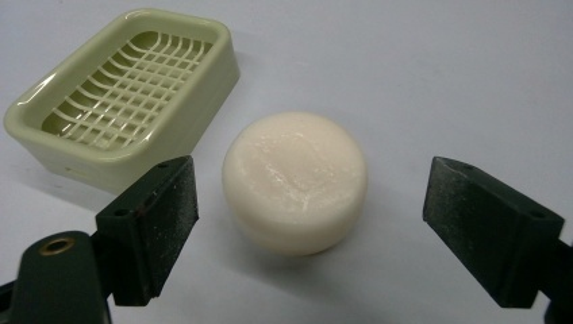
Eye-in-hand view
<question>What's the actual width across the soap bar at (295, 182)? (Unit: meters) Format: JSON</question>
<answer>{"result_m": 0.061}</answer>
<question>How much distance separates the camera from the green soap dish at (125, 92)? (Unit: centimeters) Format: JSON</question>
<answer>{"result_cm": 17.9}</answer>
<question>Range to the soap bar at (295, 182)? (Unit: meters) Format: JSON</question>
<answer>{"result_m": 0.120}</answer>
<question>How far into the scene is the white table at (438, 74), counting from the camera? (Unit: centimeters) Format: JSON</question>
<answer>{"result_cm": 21.1}</answer>
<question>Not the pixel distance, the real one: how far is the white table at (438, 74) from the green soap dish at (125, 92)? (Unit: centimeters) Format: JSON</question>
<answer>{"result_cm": 21.2}</answer>
